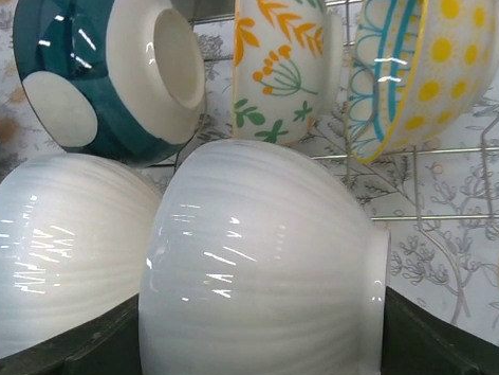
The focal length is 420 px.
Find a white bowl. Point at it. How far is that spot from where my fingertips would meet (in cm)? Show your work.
Where the fingertips would meet: at (269, 294), depth ≈ 14.9 cm
White bowl: at (264, 279), depth ≈ 11.3 cm
Ahead = object depth − fingertip depth = 11.3 − 14.9 = -3.6 cm
Right of the fingertips ≈ -0.1 cm
Down from the fingertips ≈ -0.9 cm
Distance = √(ahead² + right² + down²) = √((-3.6)² + (-0.1)² + (-0.9)²) = 3.7 cm
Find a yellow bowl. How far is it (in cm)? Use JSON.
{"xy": [428, 39], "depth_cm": 16.3}
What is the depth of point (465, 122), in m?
0.291
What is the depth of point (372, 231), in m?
0.134
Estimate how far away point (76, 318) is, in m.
0.167
